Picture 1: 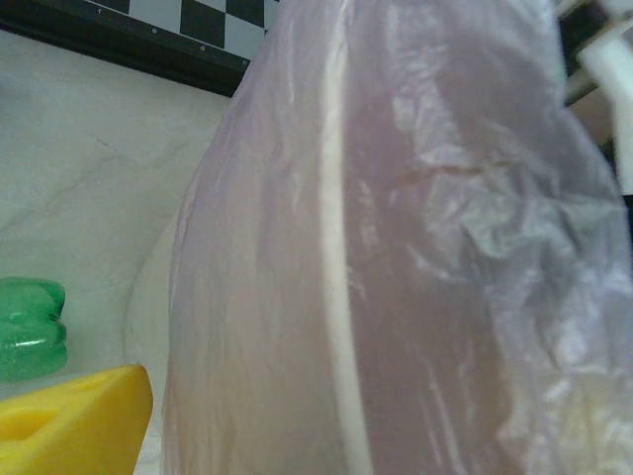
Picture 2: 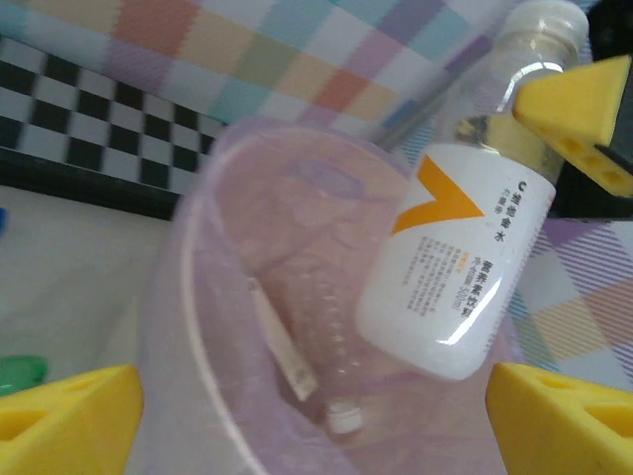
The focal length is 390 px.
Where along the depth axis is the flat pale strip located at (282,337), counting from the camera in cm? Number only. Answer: 37.6
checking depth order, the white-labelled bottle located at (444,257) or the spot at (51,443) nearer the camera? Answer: spot at (51,443)
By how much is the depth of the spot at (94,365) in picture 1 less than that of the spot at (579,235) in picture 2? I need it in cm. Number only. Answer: 37.2
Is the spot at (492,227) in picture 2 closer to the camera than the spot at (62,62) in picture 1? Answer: Yes.
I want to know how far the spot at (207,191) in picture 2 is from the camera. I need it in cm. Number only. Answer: 18.9
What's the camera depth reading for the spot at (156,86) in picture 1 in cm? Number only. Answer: 34.7
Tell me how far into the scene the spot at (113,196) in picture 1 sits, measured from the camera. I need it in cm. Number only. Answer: 30.7
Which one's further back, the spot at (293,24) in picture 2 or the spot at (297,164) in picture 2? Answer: spot at (293,24) in picture 2
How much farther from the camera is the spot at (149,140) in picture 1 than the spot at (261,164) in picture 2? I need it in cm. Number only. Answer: 5.4
